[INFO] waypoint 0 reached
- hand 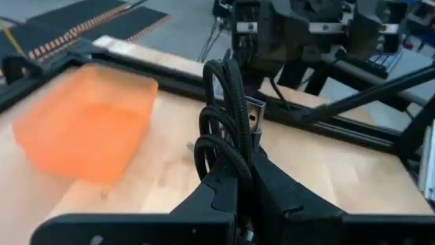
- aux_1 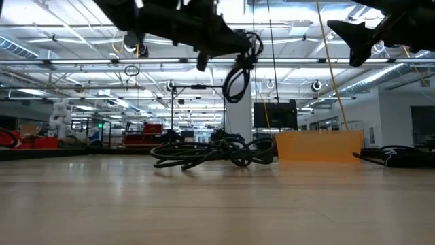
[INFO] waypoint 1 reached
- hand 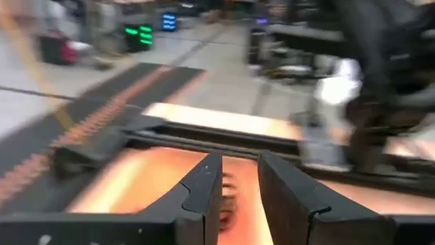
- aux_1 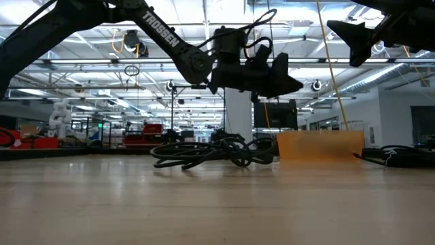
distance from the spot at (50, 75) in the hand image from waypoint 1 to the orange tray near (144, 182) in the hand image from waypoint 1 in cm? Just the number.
341.5
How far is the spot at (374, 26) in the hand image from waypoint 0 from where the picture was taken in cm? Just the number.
21.7
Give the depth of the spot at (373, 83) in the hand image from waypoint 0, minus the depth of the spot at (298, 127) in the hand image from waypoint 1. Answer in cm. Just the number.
19.9
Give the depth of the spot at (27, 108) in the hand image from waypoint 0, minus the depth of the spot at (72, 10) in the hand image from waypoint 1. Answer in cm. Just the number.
-316.7
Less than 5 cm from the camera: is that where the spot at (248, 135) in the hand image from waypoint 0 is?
No
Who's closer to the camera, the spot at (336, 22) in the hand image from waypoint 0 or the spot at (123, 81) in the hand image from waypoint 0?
spot at (336, 22) in the hand image from waypoint 0
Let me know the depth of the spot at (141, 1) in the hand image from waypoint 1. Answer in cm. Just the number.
416.3
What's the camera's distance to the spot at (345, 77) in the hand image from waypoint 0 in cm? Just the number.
70.6
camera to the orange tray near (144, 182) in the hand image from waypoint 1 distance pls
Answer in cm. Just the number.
27.8
